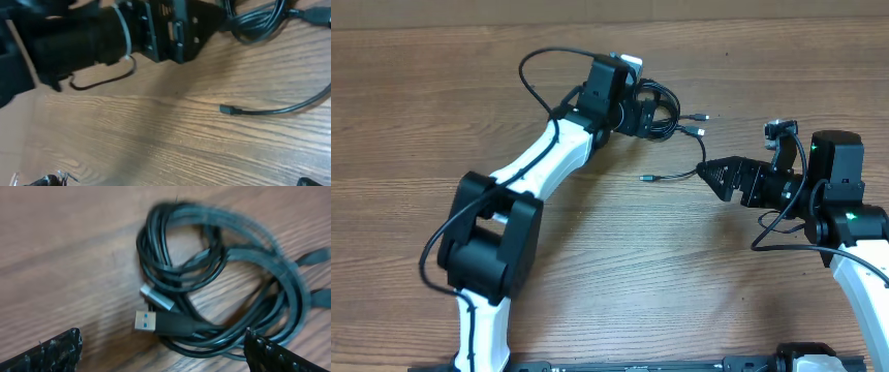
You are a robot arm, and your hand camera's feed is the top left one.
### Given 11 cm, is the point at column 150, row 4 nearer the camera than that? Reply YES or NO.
NO

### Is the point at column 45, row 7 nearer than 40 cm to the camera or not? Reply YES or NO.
YES

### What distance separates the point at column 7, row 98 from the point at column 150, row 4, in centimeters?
15.5 cm

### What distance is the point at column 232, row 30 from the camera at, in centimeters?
31.0 cm

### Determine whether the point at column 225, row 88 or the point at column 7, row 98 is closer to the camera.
the point at column 7, row 98

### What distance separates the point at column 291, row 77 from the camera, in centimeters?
25.1 cm

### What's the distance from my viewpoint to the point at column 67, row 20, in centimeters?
23.4 cm

